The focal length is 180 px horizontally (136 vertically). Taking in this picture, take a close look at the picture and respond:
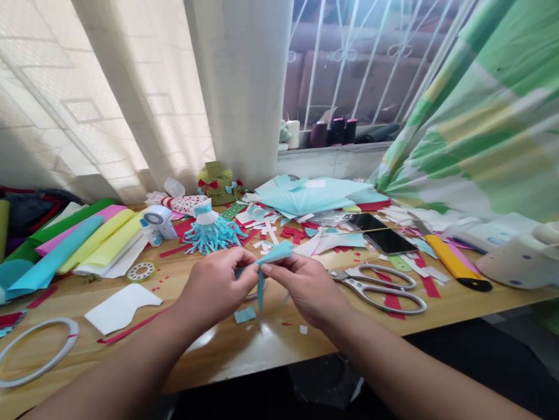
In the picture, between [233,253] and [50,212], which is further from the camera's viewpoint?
[50,212]

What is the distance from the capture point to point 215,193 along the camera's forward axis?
1.826 feet

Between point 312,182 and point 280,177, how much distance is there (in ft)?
0.389

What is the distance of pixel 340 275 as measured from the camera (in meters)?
0.371

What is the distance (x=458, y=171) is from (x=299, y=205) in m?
0.363

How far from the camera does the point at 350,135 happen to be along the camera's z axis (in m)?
0.728

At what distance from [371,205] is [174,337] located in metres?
0.641

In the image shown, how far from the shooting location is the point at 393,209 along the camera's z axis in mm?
609

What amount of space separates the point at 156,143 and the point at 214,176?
0.194m

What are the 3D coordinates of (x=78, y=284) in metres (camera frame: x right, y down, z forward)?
(-0.401, 0.201, 0.295)

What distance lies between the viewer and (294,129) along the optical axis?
625 millimetres

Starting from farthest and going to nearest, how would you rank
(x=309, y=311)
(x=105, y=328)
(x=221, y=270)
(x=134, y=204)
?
1. (x=134, y=204)
2. (x=105, y=328)
3. (x=309, y=311)
4. (x=221, y=270)

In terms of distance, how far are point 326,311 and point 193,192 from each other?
605 millimetres

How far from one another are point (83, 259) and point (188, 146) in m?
0.461

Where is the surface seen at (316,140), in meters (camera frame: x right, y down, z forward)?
(0.123, -0.328, 0.684)

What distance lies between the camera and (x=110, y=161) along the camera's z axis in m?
0.428

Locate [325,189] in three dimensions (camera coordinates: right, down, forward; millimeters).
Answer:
(145, -91, 651)

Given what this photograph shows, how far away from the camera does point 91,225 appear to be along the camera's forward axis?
0.394 m

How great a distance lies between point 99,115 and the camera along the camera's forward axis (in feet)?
1.203

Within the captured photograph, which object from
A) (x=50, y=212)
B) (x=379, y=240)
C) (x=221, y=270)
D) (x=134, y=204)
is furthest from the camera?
(x=379, y=240)

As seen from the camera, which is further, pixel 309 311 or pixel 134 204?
pixel 134 204

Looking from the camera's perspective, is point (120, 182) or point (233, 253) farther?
point (120, 182)

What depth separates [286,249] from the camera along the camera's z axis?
0.751ft
